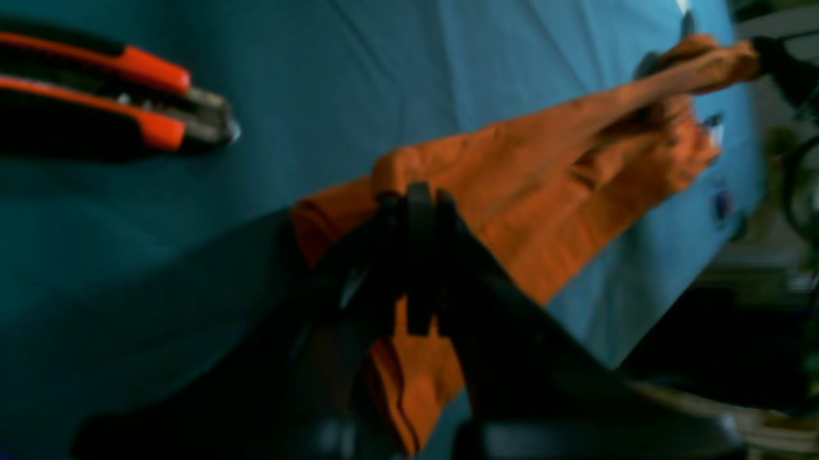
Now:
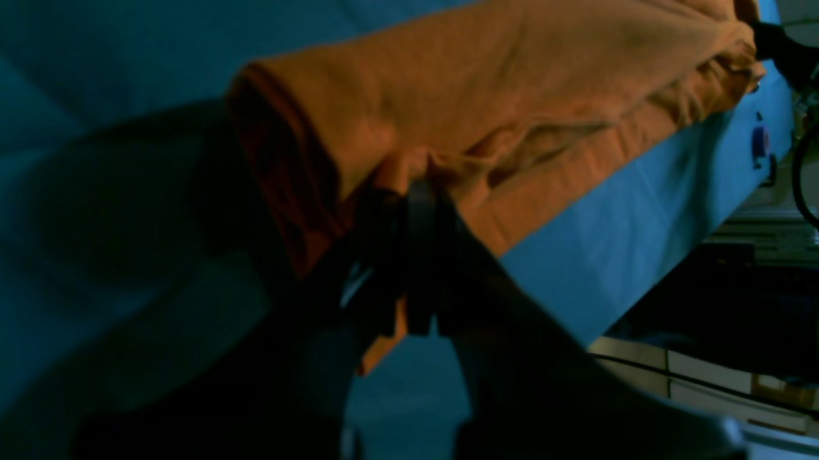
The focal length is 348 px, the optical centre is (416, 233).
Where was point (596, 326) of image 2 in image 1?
hidden
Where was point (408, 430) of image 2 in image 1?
out of view
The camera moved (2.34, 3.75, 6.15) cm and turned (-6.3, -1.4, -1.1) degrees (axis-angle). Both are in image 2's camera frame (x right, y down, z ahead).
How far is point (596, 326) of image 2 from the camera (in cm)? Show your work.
Same point in image 1: hidden, so can't triangulate
Estimated depth ≈ 25.7 cm
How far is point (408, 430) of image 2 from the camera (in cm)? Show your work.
Same point in image 1: out of view, so can't triangulate
Estimated depth ≈ 16.3 cm
